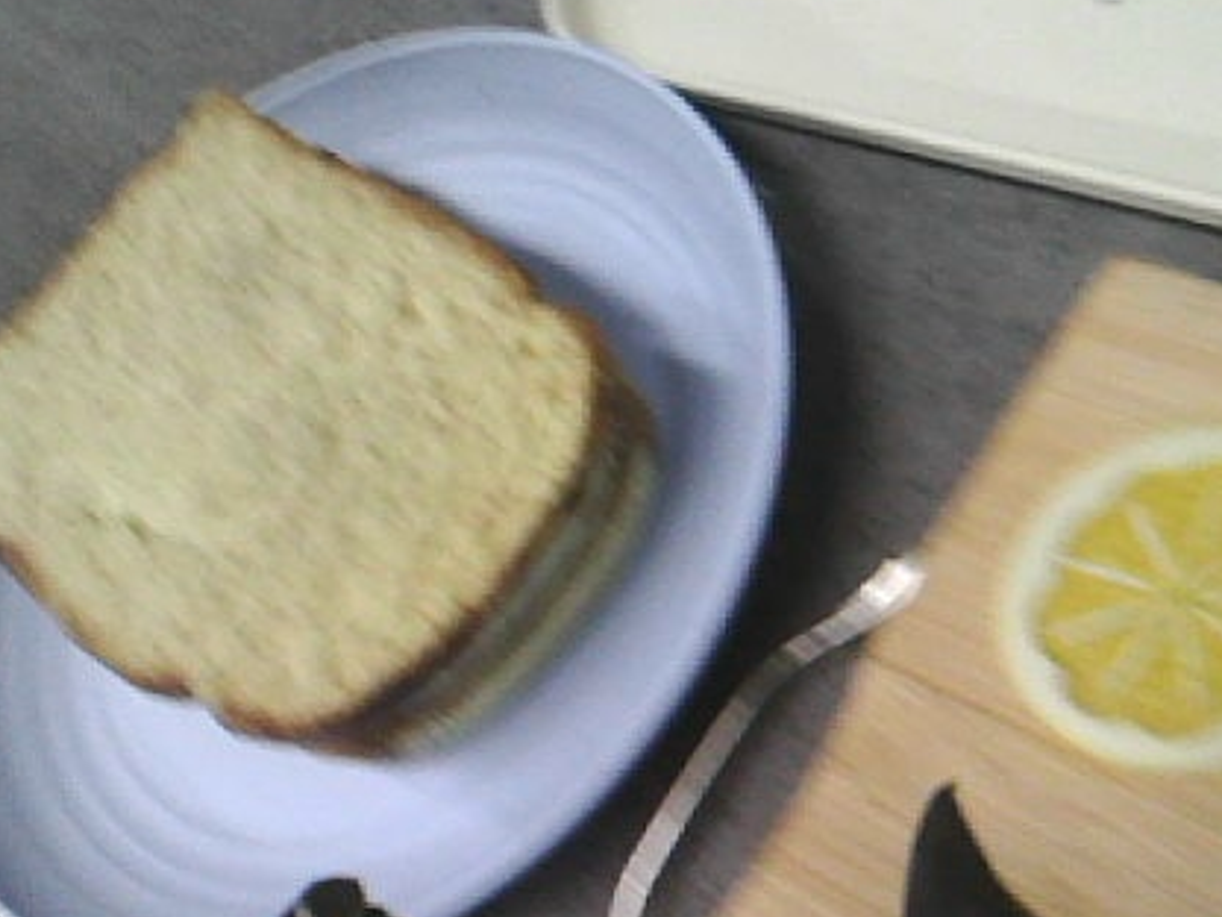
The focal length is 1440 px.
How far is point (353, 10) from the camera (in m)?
0.393
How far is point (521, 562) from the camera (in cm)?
25.6
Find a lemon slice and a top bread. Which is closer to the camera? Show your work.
Lemon slice: pixel (1199, 603), depth ≈ 22.8 cm
Top bread: pixel (292, 448), depth ≈ 27.7 cm
Comparison: 22.8 < 27.7
Closer: lemon slice
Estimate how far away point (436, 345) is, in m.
0.272
